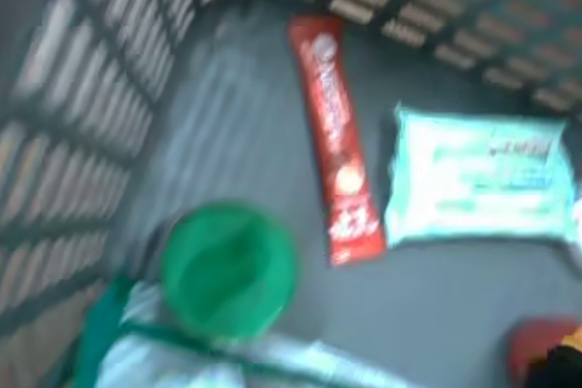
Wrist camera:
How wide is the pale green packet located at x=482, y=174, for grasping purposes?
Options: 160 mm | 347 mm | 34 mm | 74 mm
74 mm
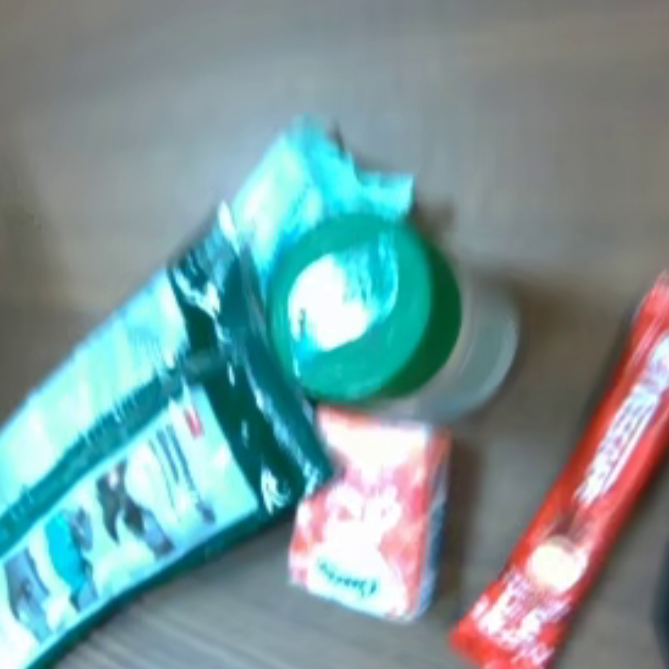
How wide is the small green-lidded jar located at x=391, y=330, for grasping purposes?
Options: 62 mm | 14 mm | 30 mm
62 mm
